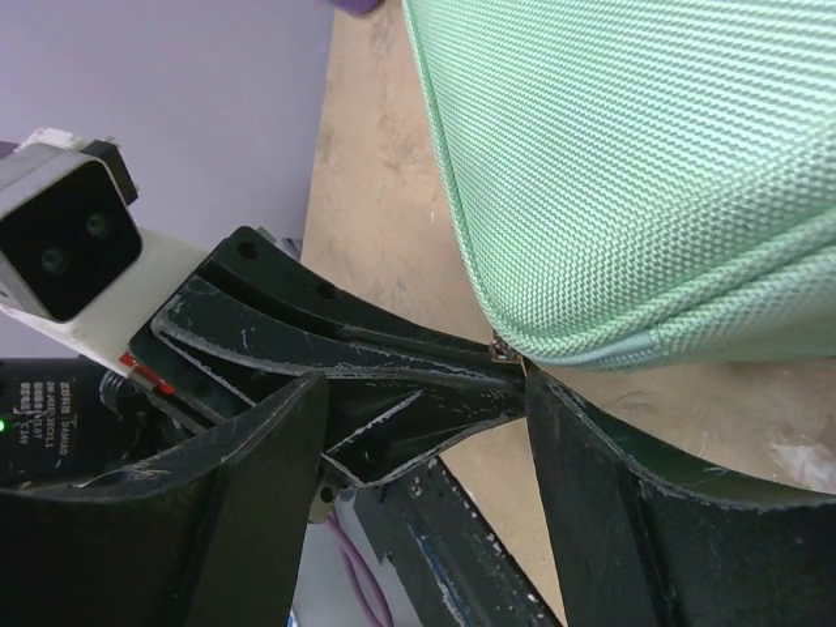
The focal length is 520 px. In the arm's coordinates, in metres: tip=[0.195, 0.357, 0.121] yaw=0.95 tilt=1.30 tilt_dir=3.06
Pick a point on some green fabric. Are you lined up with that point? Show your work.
Green fabric: pixel (636, 150)
Where the gripper would land if it went straight down: (486, 382)
Gap right in the image ≈ 0.070 m
Gap up in the image ≈ 0.045 m
Image right, in the arm's axes = (cos(yaw), sin(yaw)) = (cos(0.95), sin(0.95)) = (0.582, 0.813)
Image up, in the arm's axes = (-sin(yaw), cos(yaw)) = (-0.813, 0.582)
Move = gap right × image right + gap up × image up = 0.070 × (0.582, 0.813) + 0.045 × (-0.813, 0.582) = (0.004, 0.083) m
Target = tip + move = (0.195, 0.357) + (0.004, 0.083) = (0.199, 0.440) m
Distance to move = √(0.004² + 0.083²) = 0.083 m
Lined up (within 0.02 m)? 0.083 ≥ 0.02, so no
